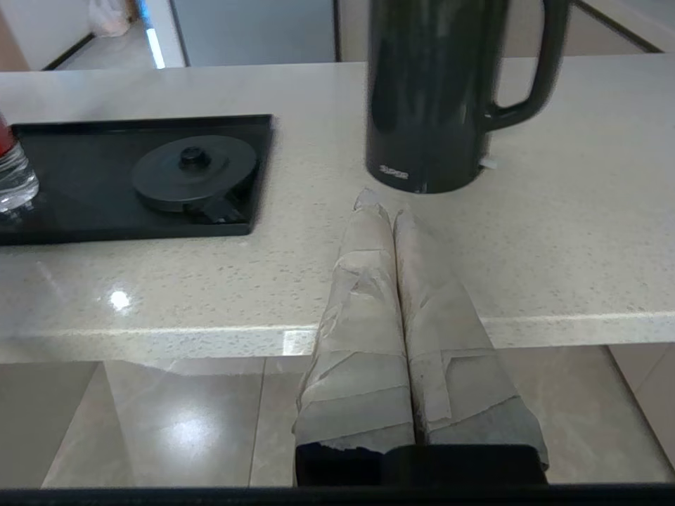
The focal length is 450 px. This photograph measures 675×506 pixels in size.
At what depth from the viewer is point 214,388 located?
133.4 cm

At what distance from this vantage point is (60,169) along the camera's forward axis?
1.696 feet

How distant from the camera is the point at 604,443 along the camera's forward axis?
1.14m

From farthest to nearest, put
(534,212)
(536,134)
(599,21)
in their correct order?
(599,21), (536,134), (534,212)

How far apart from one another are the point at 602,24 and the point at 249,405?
4.505 ft

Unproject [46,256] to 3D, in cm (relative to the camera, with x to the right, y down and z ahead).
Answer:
(-26.2, 0.3, 41.7)

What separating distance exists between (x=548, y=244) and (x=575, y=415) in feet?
3.26

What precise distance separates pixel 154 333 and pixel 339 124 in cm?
35.0

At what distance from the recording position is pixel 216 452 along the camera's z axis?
121.0 centimetres

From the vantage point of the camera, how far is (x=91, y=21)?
3.77m

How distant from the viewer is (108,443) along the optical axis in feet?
4.04

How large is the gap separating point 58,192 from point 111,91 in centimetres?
26.1

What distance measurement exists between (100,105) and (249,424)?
0.92m

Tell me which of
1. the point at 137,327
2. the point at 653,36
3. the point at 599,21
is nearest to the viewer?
the point at 137,327

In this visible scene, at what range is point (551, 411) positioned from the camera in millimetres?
1198

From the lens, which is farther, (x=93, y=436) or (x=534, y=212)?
(x=93, y=436)

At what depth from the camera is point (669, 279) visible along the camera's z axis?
15.17 inches

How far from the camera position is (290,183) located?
488mm

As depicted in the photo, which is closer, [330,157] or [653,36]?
[330,157]

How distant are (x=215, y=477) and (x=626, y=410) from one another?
1.10m

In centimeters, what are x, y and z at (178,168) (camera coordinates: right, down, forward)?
(-16.6, -8.9, 48.3)

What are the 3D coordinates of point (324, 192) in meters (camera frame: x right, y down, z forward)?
(-0.013, -0.063, 0.477)

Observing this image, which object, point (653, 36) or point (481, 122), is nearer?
point (481, 122)
